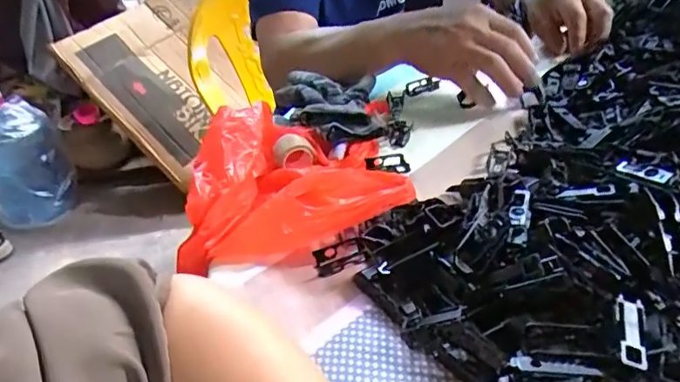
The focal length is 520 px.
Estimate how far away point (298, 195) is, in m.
0.406
